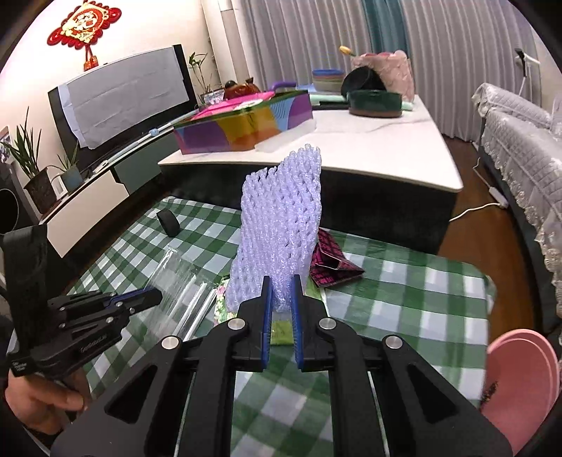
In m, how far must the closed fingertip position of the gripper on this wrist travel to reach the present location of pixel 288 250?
0.026

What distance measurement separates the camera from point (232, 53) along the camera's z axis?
1.382 meters

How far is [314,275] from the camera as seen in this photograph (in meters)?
0.237

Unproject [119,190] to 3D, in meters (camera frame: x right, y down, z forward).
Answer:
(-0.957, -0.243, 1.002)

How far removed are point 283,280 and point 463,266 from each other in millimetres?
244

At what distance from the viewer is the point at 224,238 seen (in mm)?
336

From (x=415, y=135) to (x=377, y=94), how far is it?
0.174 m

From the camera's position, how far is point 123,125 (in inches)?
39.55

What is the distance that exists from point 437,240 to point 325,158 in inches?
6.99

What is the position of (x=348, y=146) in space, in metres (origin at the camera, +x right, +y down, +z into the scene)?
(0.097, -0.121, 0.281)

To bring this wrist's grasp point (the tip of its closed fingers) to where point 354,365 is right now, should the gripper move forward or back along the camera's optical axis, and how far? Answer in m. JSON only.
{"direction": "back", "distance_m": 0.075}

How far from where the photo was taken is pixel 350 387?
0.046 metres

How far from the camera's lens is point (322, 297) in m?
0.220

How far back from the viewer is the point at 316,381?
0.513 feet

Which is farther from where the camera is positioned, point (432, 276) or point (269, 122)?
point (269, 122)

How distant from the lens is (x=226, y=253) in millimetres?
308

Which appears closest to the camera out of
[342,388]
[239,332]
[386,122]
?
[342,388]

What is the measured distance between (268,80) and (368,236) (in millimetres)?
2243

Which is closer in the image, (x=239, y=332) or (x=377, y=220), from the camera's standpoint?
(x=239, y=332)

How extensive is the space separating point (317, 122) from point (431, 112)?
174.9 cm

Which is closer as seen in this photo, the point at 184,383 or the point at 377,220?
the point at 184,383

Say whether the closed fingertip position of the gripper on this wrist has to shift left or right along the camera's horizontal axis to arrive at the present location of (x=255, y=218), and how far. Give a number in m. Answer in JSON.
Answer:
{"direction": "left", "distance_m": 0.020}

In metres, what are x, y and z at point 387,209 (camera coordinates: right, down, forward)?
(0.127, -0.025, 0.232)

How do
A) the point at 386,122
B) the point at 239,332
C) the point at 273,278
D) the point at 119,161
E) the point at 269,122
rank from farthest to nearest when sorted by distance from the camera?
the point at 119,161 > the point at 386,122 > the point at 269,122 > the point at 273,278 > the point at 239,332

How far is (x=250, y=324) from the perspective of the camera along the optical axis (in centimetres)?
7.9

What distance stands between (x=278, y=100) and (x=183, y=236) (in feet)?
0.985

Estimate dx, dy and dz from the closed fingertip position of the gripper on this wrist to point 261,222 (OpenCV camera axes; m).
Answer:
(-0.015, -0.043, 0.027)
